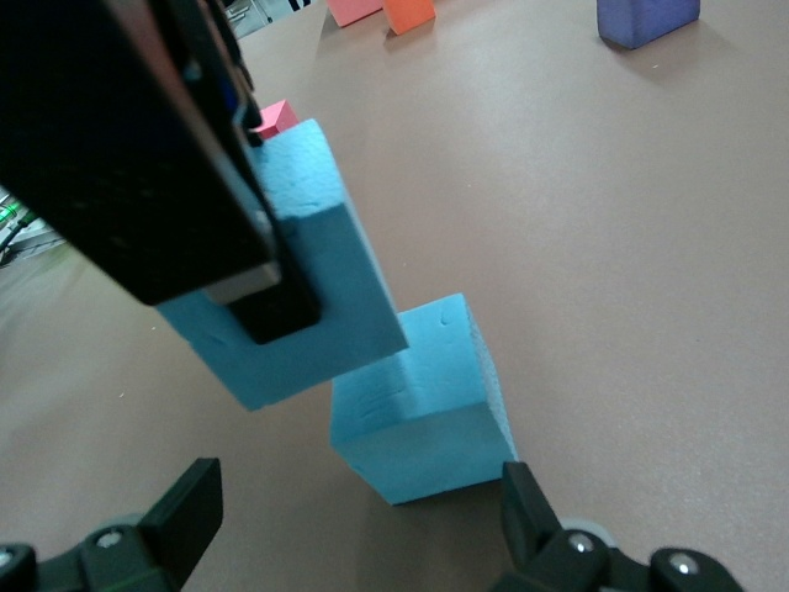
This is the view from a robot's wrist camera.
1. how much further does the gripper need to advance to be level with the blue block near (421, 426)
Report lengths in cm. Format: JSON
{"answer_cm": 1.5}
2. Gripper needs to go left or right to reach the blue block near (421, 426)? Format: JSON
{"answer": "right"}
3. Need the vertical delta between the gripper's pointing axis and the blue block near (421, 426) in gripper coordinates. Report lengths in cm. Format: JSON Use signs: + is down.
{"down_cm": -1.1}
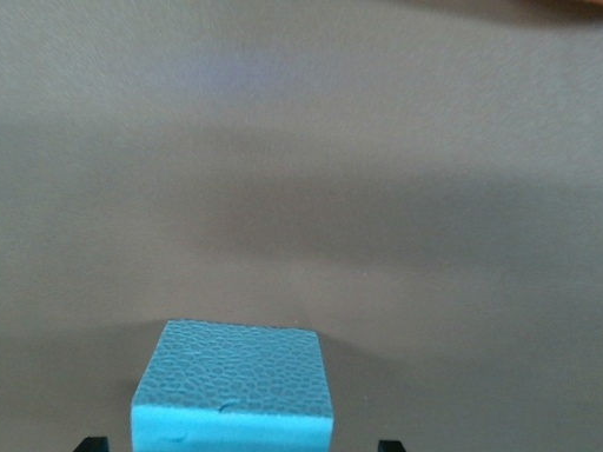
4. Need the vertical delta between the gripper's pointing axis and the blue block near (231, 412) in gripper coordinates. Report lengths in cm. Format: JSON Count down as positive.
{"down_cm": -2.7}
